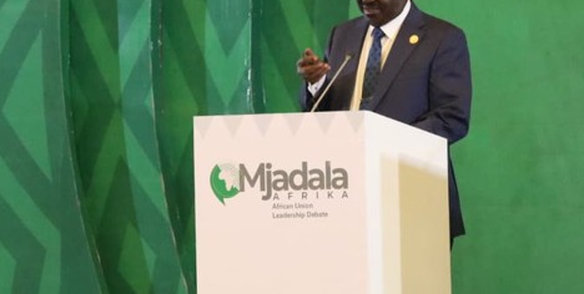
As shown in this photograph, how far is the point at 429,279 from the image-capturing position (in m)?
11.7

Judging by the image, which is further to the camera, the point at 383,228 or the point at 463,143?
the point at 463,143

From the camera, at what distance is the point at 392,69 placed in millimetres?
12086

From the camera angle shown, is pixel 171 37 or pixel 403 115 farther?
pixel 171 37

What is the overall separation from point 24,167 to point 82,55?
0.57 m

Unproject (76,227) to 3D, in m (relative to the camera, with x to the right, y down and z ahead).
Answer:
(-0.79, 0.30, 15.34)

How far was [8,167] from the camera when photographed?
15406 millimetres

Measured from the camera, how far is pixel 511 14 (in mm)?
15363

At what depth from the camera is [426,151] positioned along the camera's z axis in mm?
11731

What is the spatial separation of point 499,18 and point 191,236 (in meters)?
1.45

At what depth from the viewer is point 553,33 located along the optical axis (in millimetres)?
15321

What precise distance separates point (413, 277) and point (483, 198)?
403 centimetres

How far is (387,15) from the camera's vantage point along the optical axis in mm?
12142

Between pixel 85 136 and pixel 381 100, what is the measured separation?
3785mm

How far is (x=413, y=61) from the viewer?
1206 cm

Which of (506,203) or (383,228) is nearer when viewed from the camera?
(383,228)

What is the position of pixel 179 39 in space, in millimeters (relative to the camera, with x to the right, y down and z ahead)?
(-428, -409, 15785)

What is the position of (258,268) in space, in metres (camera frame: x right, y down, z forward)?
(-0.09, 0.32, 11.08)

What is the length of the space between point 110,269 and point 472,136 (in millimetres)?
1478

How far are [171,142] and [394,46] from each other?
376cm

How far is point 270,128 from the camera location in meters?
11.0
